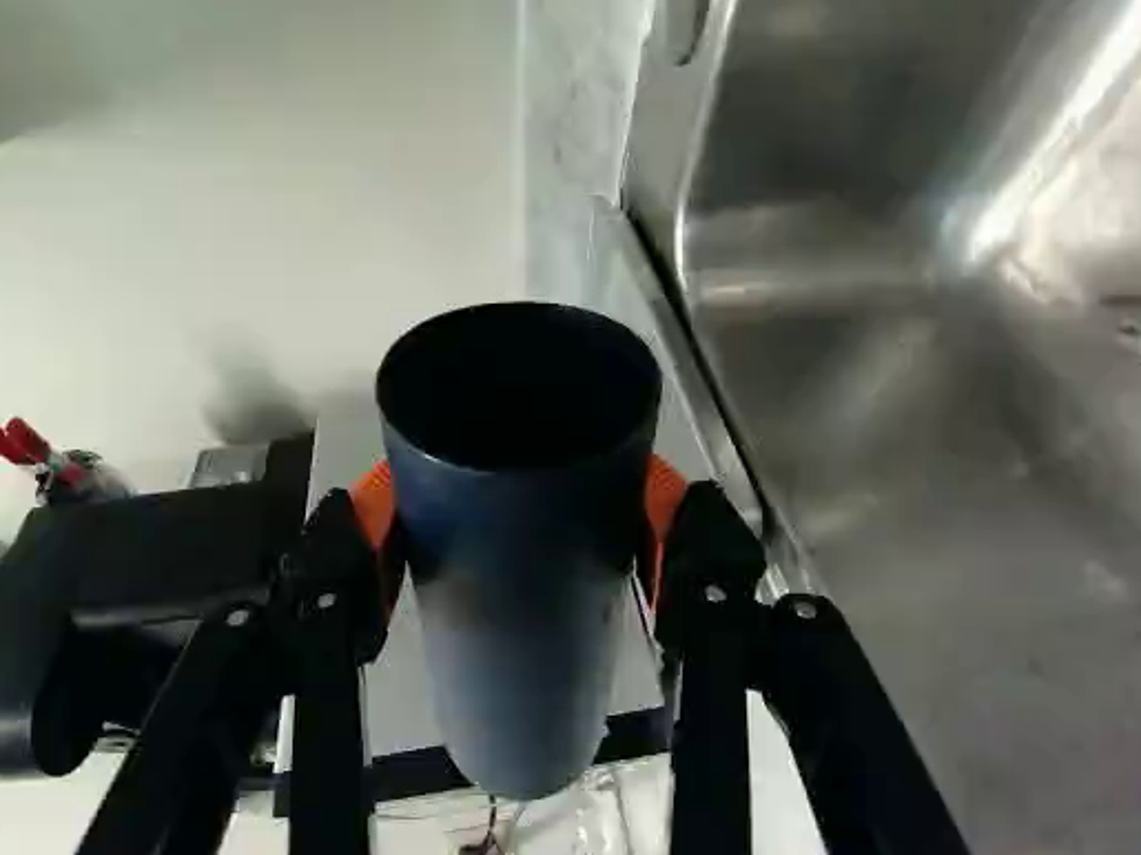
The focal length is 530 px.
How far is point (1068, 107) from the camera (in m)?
0.281
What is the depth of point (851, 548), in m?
0.268
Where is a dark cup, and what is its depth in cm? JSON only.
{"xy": [488, 393], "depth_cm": 15.6}
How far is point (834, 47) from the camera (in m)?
0.287
